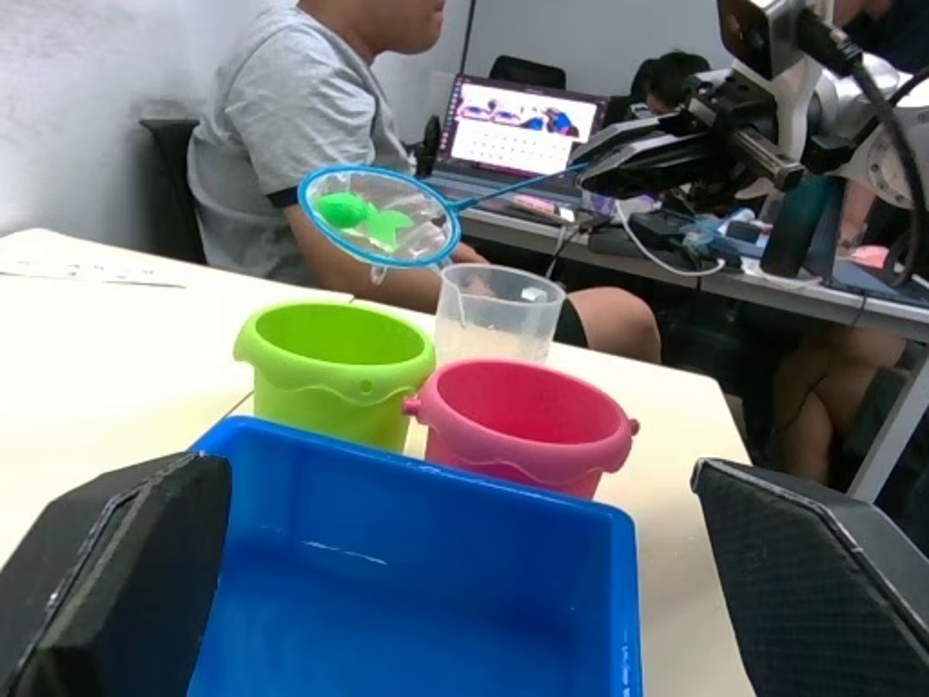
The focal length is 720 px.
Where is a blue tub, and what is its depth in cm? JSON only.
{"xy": [416, 694], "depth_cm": 29.1}
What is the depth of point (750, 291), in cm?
120.6
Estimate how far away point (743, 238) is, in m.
1.37
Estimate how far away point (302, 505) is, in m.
0.34
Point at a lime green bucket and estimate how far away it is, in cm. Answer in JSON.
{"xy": [327, 373], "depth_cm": 37.1}
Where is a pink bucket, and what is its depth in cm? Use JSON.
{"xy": [505, 418], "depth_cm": 43.3}
